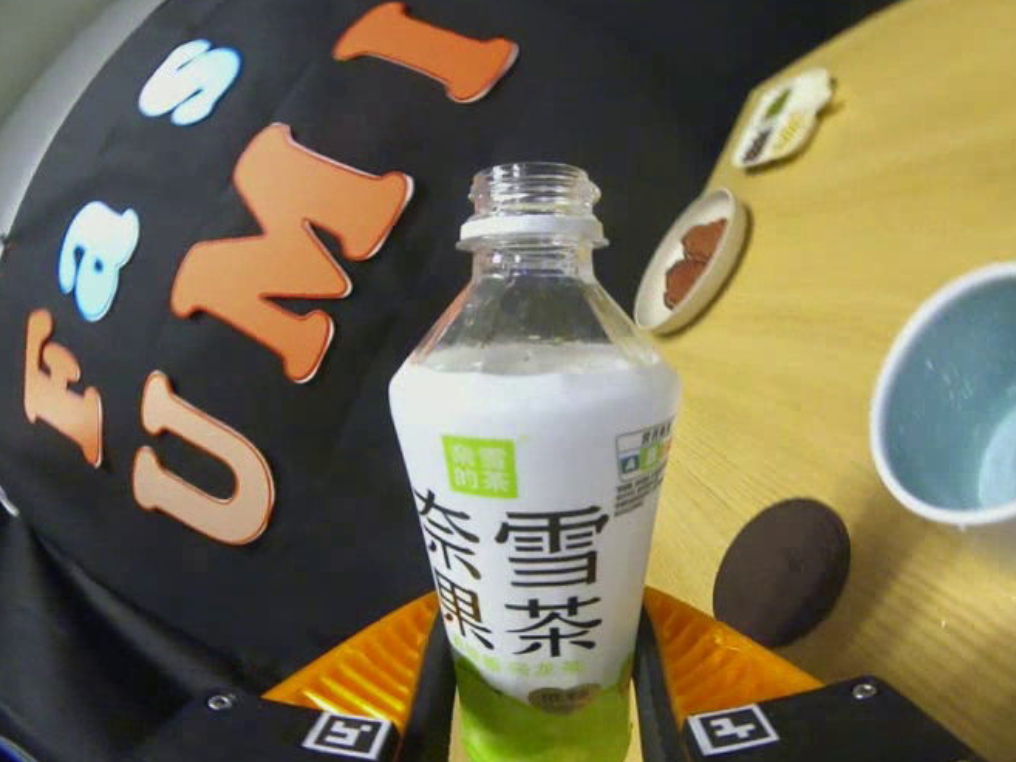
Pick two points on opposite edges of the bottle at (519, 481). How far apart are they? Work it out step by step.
Real span ≈ 4.8 cm
Edges: (414, 504), (668, 450)
Apparent span = √((668 − 414)² + (504 − 450)²) = 260 px
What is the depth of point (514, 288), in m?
0.090
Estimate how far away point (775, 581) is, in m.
0.200
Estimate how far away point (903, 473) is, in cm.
9.7
